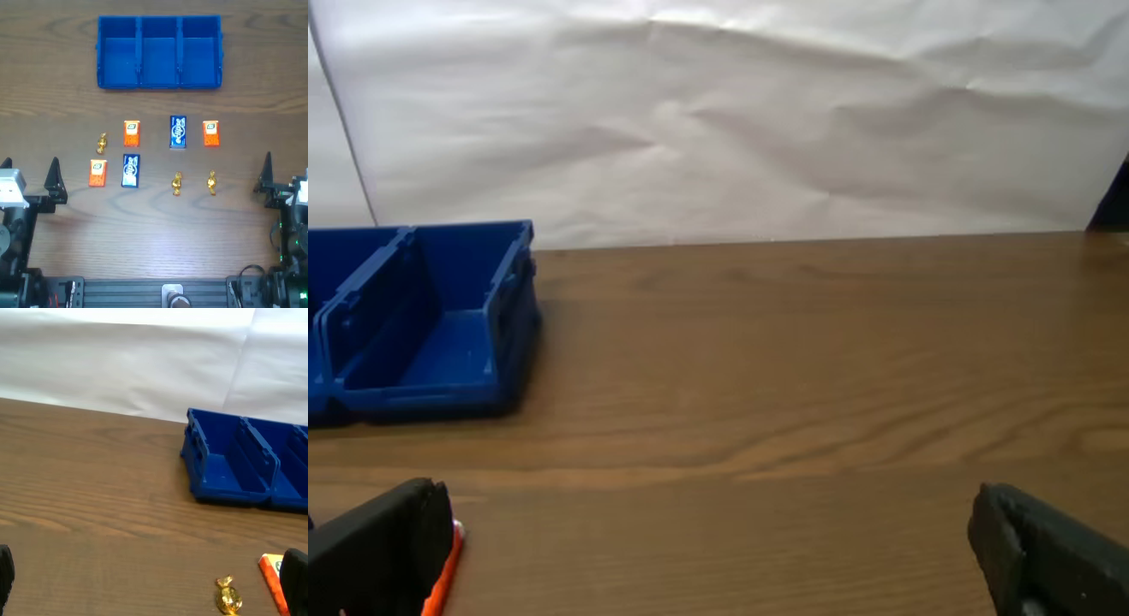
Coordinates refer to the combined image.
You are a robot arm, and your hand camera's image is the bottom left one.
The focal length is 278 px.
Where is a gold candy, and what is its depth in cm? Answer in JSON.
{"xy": [227, 595], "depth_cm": 26.4}
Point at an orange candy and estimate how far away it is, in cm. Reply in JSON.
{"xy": [273, 570], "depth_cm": 29.8}
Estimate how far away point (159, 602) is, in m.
0.258
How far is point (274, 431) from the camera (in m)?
0.491
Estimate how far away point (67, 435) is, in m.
0.491
